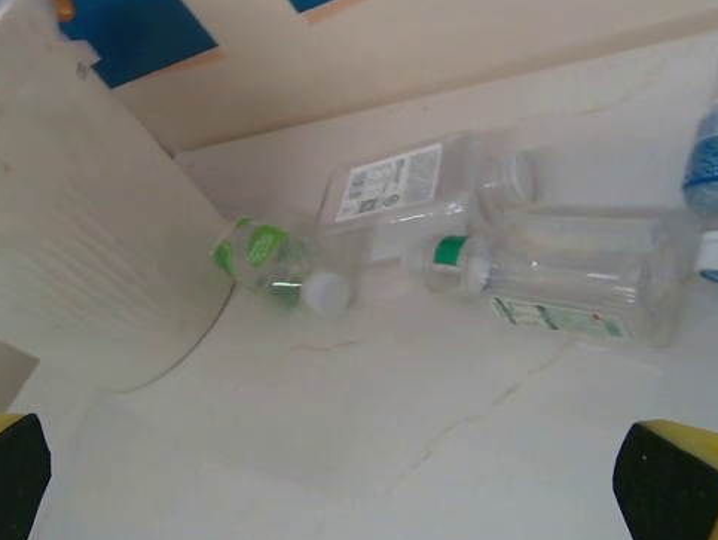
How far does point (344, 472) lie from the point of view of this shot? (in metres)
Approximately 0.385 metres
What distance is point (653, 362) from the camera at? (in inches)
Approximately 12.8 inches
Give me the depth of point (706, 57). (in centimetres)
Approximately 42.8 centimetres
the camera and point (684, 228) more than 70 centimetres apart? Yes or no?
No
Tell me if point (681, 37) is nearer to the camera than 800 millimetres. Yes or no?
Yes
